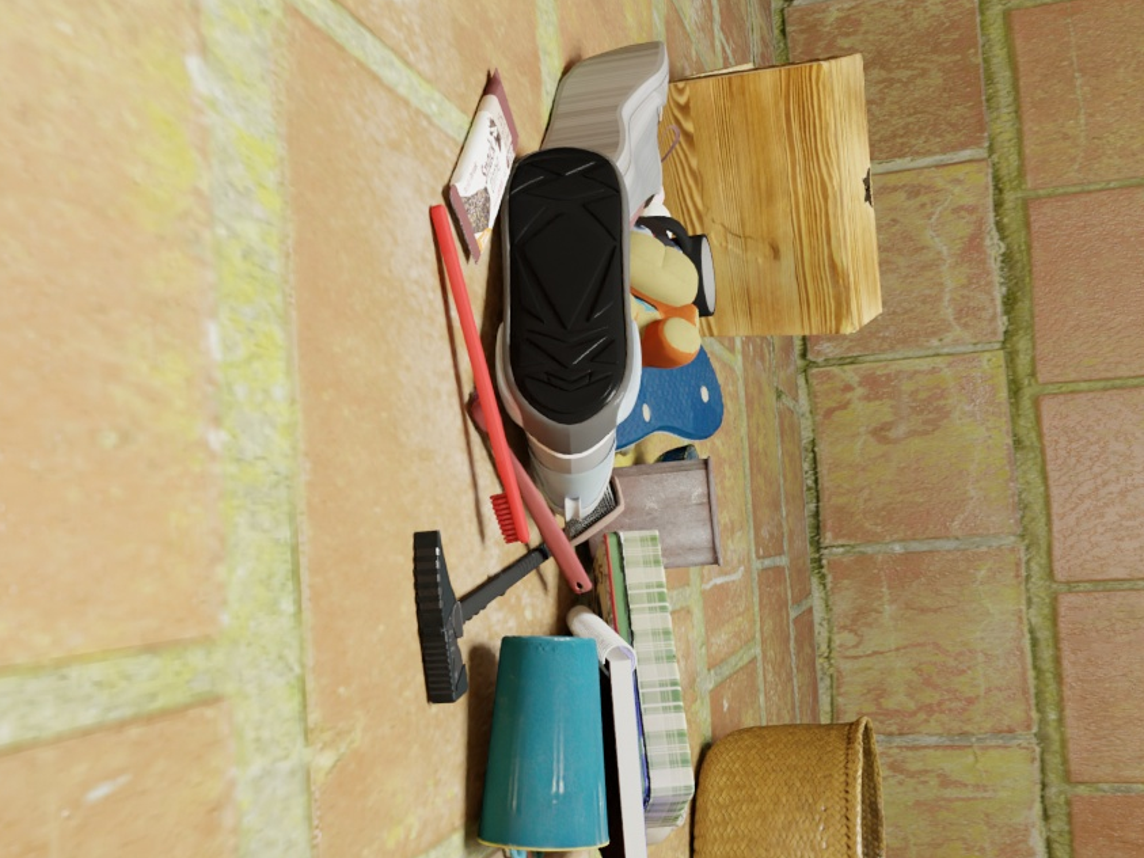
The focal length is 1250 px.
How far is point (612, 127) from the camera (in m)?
0.986
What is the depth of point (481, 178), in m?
0.825
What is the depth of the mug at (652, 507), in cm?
103.0
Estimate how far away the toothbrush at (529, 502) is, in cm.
83.9
